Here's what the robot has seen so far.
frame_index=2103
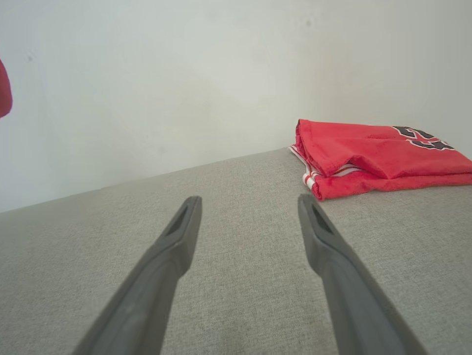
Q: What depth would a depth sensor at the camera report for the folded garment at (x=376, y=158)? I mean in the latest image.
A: The folded garment at (x=376, y=158) appears at a camera distance of 281 mm.
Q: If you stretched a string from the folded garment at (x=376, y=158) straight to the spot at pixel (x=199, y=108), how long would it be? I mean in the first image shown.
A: The segment joining the folded garment at (x=376, y=158) and the spot at pixel (x=199, y=108) has a length of 408 mm.
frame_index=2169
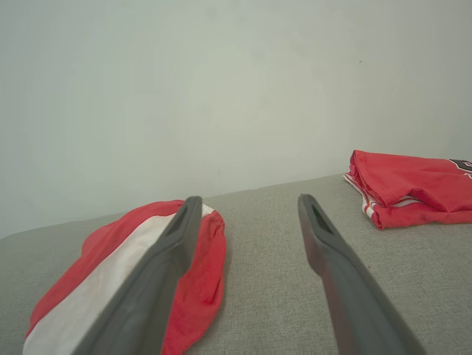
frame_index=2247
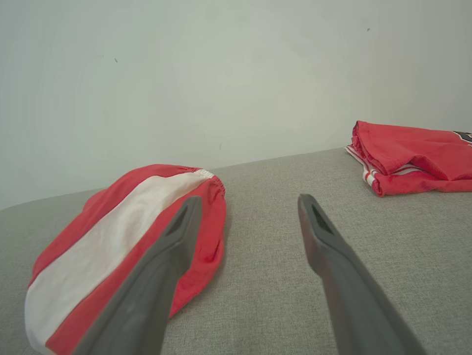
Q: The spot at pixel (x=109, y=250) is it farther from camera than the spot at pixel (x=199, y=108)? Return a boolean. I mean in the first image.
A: False
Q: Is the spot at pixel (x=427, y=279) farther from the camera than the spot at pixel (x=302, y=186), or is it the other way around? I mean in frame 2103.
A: For the spot at pixel (x=427, y=279) versus the spot at pixel (x=302, y=186), the deeper object is the spot at pixel (x=302, y=186).
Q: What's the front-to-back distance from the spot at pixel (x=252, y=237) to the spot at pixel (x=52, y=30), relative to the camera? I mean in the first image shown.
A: From the camera, the spot at pixel (x=52, y=30) is more distant than the spot at pixel (x=252, y=237) by 267 mm.
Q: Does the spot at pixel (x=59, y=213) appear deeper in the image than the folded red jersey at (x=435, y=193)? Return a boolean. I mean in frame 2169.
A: True
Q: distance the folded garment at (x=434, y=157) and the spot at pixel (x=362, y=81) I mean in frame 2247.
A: The direct distance between the folded garment at (x=434, y=157) and the spot at pixel (x=362, y=81) works out to 336 mm.
